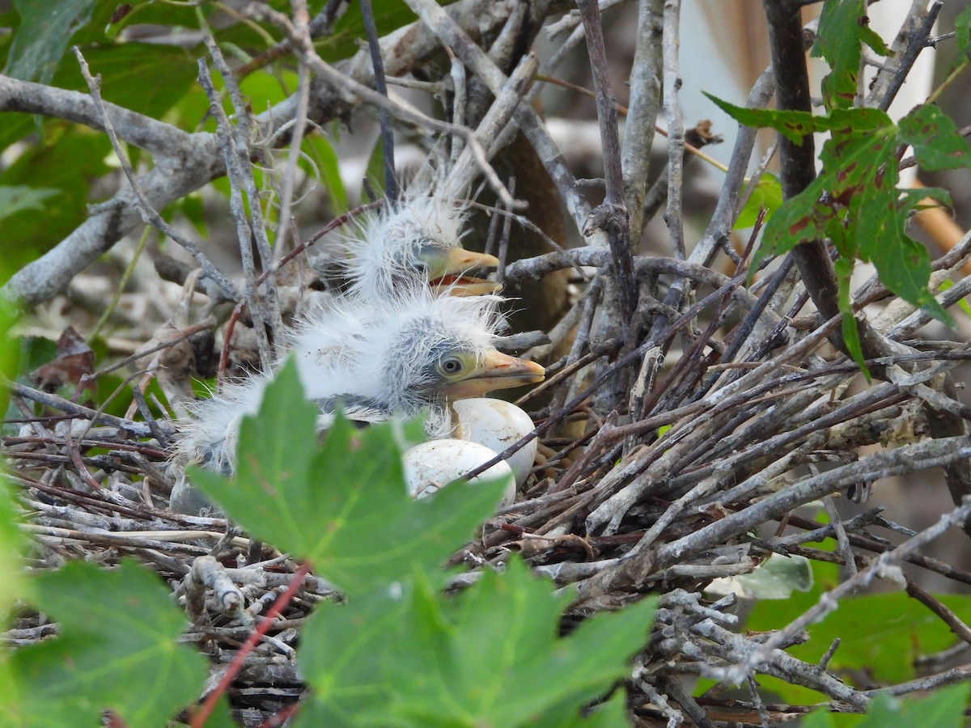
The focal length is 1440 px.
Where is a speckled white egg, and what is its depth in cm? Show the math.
Pixel: (451, 467)
Opposite edges: (403, 462), (511, 471)
Span in pixels = √((511 - 403)² + (471 - 462)²) = 108 px
Actual span ≈ 4.4 cm
Depth = focal length × actual span / span in pixels = 1440 × 4.4 / 108 = 58.7 cm
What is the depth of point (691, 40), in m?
0.861
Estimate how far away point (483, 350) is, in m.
0.680
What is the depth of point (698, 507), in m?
0.536
